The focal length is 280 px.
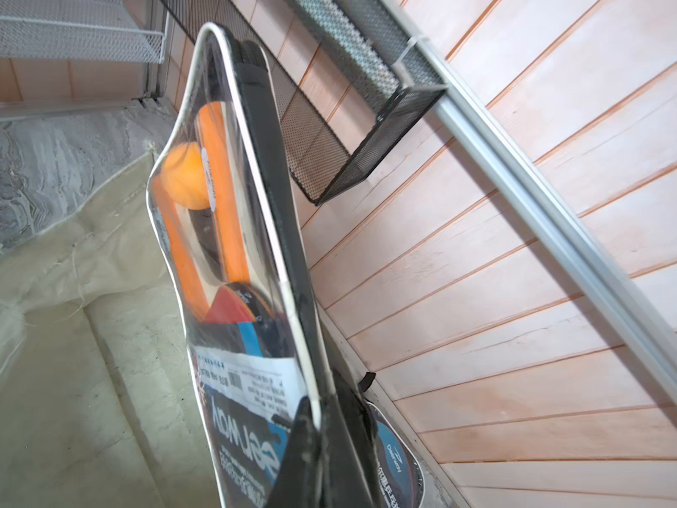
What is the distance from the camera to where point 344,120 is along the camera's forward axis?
368 mm

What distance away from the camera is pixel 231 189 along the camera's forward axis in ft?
0.315

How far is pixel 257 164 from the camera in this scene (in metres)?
0.080

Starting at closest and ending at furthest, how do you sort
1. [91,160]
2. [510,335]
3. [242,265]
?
[242,265] → [510,335] → [91,160]

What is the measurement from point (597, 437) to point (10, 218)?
0.771 m

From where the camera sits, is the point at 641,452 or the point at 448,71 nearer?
the point at 448,71

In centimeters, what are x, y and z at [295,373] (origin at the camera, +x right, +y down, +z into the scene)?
(-1.3, 3.2, 8.2)

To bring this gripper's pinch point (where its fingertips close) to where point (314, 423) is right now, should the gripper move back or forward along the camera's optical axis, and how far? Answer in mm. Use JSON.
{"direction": "back", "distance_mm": 19}

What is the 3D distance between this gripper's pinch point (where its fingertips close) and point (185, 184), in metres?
0.111

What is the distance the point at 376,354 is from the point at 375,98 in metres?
0.413

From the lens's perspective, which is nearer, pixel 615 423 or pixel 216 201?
pixel 216 201

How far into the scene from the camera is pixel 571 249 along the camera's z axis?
29.1 cm

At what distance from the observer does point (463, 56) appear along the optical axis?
29.3 centimetres

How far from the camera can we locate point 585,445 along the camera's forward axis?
0.370 m

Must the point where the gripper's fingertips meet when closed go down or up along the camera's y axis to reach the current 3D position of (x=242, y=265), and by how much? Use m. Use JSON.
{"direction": "up", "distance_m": 0.046}

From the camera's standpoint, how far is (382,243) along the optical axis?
43.2cm

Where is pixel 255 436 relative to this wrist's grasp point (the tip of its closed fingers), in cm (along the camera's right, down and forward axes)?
(-2.9, 1.7, 1.6)

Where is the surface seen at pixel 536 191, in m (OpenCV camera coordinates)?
(0.194, -0.057, 0.289)

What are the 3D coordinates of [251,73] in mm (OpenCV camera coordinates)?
(-27, -51, 85)

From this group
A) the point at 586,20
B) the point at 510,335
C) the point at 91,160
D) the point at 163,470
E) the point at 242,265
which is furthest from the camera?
the point at 91,160

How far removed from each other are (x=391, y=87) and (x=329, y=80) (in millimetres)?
176

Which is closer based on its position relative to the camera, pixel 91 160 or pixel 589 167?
pixel 589 167

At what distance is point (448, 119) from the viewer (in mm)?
305

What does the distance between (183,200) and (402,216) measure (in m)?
0.309

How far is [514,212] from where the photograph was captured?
0.322 m

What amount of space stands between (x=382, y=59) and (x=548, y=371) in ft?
1.258

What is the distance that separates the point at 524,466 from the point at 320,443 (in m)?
0.517
